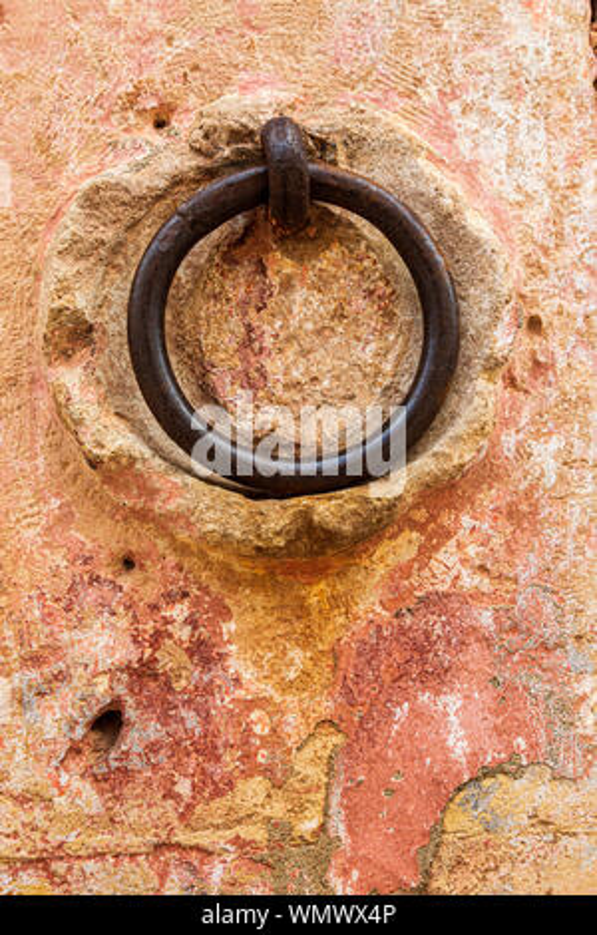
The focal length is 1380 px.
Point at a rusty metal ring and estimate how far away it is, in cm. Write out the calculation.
Position in the image: (223, 211)
Opposite edges: (132, 303), (454, 355)
Size in pixels = √((454 - 132)² + (355 - 303)²) = 326 px
Physical size ≈ 14.8 cm
Depth = focal length × physical size / size in pixels = 1380 × 14.8 / 326 = 62.7 cm
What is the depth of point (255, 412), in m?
0.67
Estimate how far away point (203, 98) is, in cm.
67.2
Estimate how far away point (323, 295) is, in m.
0.67
